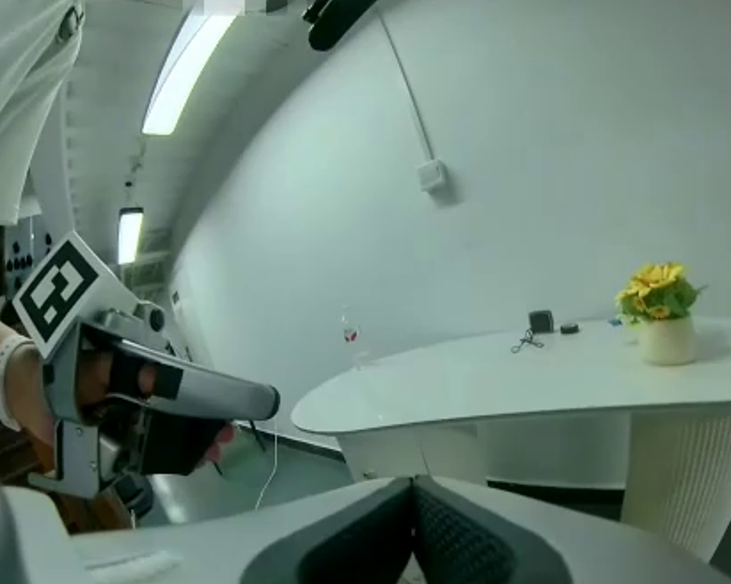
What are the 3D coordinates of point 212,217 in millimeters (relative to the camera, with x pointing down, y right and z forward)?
(-635, -1266, 2143)

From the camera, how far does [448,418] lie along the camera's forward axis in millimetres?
383

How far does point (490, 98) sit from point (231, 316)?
2.19m

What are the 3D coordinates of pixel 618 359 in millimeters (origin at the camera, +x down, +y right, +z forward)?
(107, 458, 349)

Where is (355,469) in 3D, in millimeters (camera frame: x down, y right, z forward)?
(426, -36, 567)

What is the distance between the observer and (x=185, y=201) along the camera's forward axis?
2591 mm

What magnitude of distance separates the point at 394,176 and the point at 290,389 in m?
1.45

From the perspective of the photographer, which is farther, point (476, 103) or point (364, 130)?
point (364, 130)

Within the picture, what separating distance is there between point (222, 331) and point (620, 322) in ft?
8.73

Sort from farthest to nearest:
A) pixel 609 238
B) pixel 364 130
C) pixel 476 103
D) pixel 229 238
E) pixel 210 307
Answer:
pixel 210 307 → pixel 229 238 → pixel 364 130 → pixel 476 103 → pixel 609 238

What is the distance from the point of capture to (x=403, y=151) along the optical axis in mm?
963

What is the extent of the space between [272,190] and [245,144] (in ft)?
1.64

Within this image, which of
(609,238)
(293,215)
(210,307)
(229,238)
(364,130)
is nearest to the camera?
(609,238)

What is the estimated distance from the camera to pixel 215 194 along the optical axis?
80.67 inches

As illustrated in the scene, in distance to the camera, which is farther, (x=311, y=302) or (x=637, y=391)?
(x=311, y=302)

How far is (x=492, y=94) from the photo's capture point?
730 millimetres

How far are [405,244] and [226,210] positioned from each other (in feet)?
5.13

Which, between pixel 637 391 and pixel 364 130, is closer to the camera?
pixel 637 391

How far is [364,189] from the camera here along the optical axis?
43.32 inches

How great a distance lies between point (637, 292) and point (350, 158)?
3.652ft

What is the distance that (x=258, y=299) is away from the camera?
5.871 ft

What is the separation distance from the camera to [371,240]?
1.11 m

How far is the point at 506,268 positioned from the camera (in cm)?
77.9
